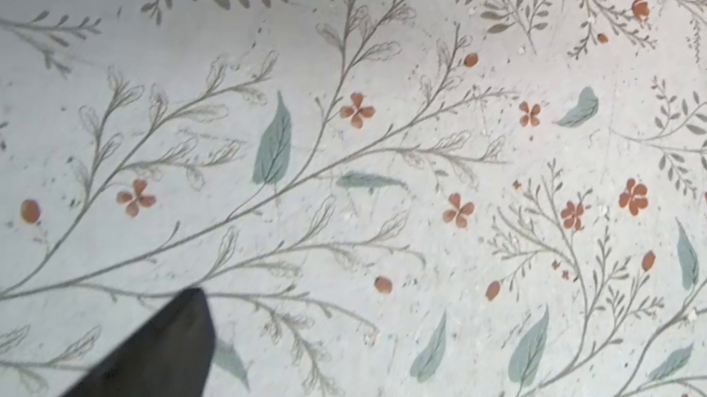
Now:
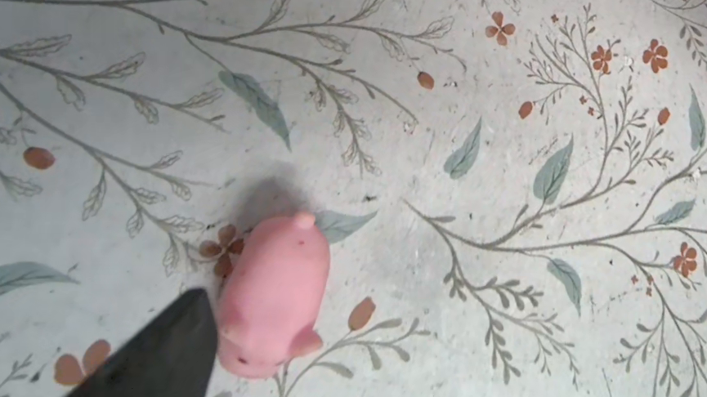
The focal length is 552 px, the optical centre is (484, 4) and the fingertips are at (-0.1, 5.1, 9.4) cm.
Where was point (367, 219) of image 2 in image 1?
out of view
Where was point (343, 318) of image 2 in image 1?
out of view
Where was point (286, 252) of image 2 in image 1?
out of view
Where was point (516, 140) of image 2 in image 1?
[486, 326]
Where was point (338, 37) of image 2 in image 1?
[289, 263]
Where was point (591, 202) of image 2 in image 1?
[574, 374]
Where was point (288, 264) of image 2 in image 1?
out of view
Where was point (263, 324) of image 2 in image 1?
out of view
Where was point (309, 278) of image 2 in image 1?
out of view
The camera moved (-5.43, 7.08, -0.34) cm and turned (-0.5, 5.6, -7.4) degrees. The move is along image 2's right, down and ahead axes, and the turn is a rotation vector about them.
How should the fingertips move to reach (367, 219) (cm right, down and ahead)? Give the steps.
Match in image 1: out of view, so can't triangulate
Estimated depth ~ 21.1 cm
Right of the camera ~ -4.5 cm
Down from the camera ~ 7.7 cm
Offset = (right, down, depth) - fingertips = (-4.5, 7.7, 21.1) - (-0.1, 5.1, 9.4) = (-4.4, 2.6, 11.7) cm
Would the fingertips close on that exact spot? no
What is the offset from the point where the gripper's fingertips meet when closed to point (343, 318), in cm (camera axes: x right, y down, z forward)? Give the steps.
Match in image 1: out of view, so can't triangulate
Estimated depth ~ 20.2 cm
Right of the camera ~ -5.2 cm
Down from the camera ~ 10.8 cm
Offset = (right, down, depth) - fingertips = (-5.2, 10.8, 20.2) - (-0.1, 5.1, 9.4) = (-5.1, 5.7, 10.8) cm
Would the fingertips close on that exact spot? no
